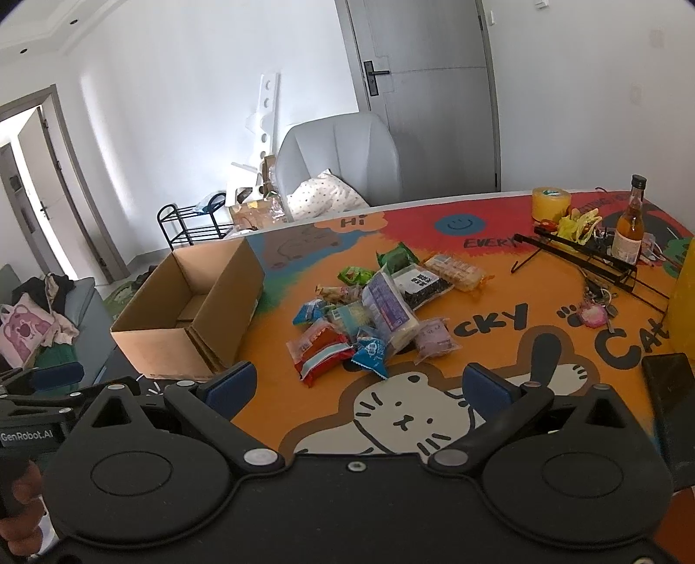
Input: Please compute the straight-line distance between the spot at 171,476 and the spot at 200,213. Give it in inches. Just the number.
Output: 88
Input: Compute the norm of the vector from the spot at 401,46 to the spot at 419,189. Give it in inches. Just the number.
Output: 39
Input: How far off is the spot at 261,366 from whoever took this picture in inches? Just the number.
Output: 15
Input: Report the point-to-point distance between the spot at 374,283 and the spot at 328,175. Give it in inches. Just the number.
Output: 34
